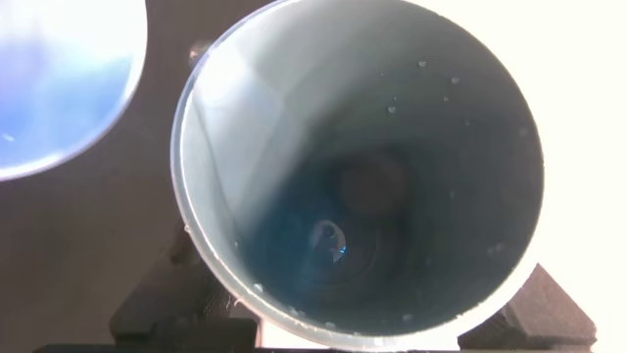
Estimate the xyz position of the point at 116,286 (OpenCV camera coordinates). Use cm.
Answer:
(-12.9, 7.0, 20.8)

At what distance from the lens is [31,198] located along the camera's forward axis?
17.1 centimetres

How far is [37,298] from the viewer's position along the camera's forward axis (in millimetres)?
185

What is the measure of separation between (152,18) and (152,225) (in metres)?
0.137

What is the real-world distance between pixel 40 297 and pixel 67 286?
1.3cm

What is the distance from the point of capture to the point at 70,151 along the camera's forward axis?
8.3cm

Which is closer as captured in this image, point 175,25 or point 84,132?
point 84,132

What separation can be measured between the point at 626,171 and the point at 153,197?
0.323 metres

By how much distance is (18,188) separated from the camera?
0.164 m

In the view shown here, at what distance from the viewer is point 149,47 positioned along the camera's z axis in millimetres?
206

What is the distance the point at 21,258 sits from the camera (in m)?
0.175

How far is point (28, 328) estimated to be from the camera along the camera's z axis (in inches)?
7.32

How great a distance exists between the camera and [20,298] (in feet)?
0.591

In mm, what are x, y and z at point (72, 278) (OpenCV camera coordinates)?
(-147, 61, 194)

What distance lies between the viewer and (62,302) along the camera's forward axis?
7.59 inches

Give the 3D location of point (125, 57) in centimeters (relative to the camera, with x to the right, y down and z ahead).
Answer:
(-5.6, -3.7, 9.5)

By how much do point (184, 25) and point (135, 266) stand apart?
166 millimetres

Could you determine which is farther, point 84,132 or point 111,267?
point 111,267

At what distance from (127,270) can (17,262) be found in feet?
0.185

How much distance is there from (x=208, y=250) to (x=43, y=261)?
183 mm
